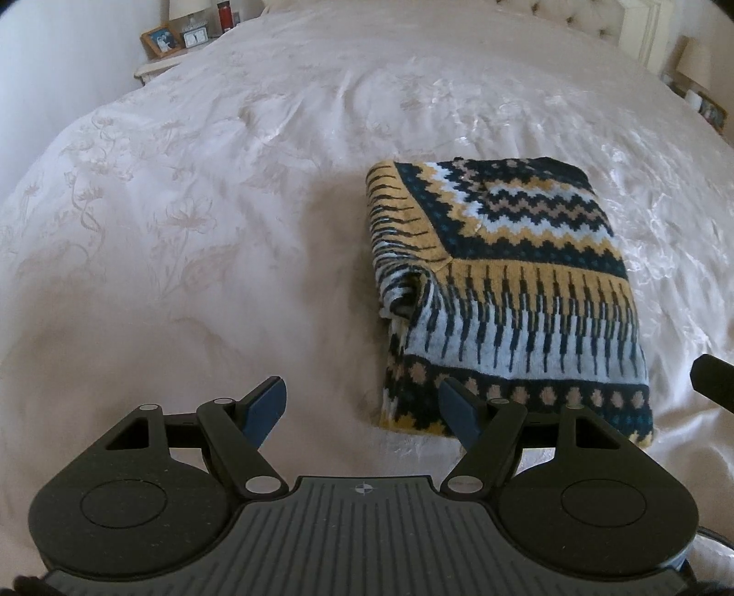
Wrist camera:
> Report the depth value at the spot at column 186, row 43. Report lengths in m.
1.001 metres
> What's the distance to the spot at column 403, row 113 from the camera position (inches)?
16.9 inches
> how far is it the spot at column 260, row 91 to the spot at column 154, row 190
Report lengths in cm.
29.0 centimetres
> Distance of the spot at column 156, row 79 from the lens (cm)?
57.5 centimetres
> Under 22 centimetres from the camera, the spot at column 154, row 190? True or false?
false
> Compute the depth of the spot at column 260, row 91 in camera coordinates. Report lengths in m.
0.484 metres
